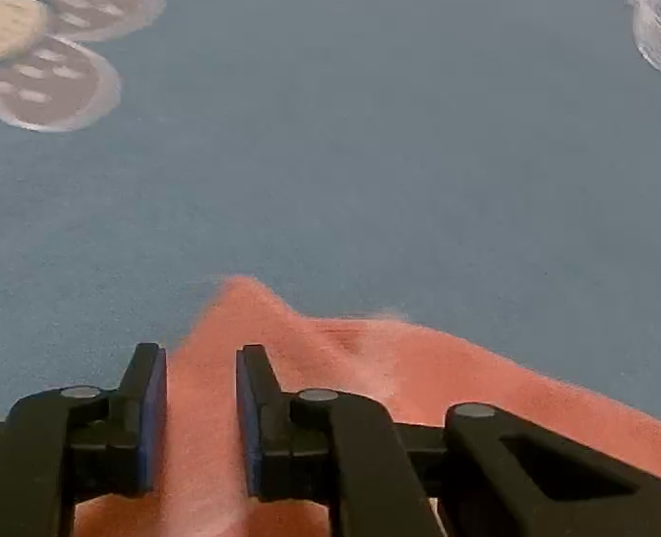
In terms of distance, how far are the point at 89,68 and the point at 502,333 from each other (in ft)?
0.69

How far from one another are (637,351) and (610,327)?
0.01m

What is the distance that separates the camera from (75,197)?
0.818 ft

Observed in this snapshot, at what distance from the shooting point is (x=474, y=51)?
0.34 m

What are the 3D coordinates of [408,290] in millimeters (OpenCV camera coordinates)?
(26, 8, 241)

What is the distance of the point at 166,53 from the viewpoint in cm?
31.3

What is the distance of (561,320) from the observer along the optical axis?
240 millimetres

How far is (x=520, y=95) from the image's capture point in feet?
1.06

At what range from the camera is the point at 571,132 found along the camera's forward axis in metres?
0.31

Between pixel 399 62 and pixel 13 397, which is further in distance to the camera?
pixel 399 62

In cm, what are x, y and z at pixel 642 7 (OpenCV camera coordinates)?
(20.7, -16.0, 40.7)

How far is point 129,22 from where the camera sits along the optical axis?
0.33 metres

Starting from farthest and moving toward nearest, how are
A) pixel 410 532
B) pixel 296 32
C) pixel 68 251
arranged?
1. pixel 296 32
2. pixel 68 251
3. pixel 410 532

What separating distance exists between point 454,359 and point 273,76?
0.17 metres

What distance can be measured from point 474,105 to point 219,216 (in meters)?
0.13

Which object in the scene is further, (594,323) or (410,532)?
(594,323)

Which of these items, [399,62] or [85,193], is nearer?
[85,193]

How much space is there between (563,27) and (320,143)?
7.26 inches

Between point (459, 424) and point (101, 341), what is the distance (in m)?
0.14

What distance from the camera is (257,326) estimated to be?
192mm

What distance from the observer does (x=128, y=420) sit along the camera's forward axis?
0.330 feet

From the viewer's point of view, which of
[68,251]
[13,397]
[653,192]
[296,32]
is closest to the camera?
[13,397]

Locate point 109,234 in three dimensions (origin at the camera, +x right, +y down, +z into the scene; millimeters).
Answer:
(-76, -11, 239)
